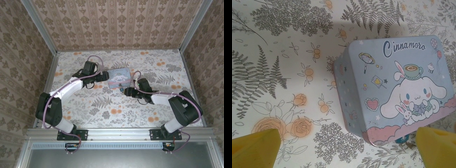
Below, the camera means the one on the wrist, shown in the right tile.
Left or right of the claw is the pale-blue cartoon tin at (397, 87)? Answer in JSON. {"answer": "right"}
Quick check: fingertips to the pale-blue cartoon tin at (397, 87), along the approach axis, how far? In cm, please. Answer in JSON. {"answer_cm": 8.8}
